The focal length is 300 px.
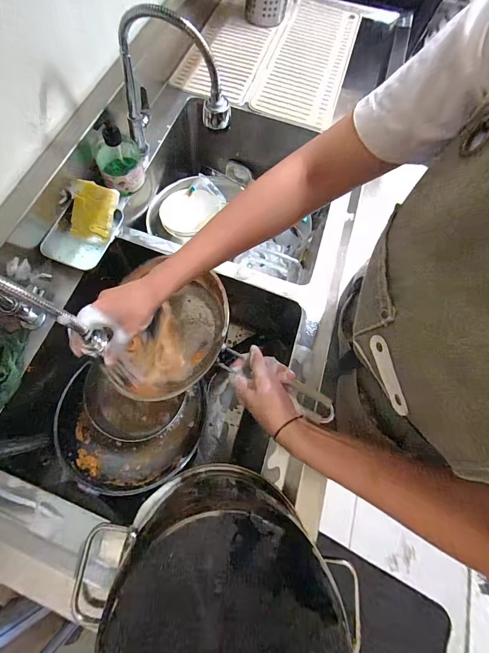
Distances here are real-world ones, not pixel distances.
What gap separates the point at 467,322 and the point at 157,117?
2.398 feet

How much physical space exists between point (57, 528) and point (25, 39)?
1440 mm

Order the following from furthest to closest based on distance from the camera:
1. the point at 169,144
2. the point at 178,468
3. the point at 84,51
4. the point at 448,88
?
the point at 84,51 → the point at 169,144 → the point at 178,468 → the point at 448,88

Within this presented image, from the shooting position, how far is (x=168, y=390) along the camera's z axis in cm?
54.2

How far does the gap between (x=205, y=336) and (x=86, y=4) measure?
1.164m

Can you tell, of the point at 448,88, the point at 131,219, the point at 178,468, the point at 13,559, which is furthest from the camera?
the point at 131,219

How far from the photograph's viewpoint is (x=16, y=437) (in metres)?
0.559

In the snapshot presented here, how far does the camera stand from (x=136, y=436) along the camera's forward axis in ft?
2.152

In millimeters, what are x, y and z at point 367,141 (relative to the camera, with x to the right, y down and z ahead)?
(111, -172, 261)

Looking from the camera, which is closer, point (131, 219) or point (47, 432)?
point (47, 432)

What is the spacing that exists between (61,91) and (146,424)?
64.6 centimetres

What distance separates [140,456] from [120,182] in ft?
1.754

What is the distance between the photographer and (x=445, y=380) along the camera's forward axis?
0.758ft

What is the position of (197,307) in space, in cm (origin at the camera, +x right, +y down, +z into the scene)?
(-9.6, -4.5, 58.1)

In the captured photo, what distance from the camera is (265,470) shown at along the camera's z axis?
49.9 centimetres

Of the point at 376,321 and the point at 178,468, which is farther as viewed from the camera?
the point at 178,468

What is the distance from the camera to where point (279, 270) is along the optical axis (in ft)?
2.463

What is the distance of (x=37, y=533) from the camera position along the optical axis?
17.12 inches

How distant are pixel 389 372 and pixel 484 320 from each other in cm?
8.8

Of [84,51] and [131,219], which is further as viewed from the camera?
[84,51]

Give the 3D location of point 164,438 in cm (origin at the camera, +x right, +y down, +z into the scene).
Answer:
(-17.2, 21.5, 66.1)

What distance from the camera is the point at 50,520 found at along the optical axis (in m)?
0.442

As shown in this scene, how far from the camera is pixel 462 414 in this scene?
8.94 inches
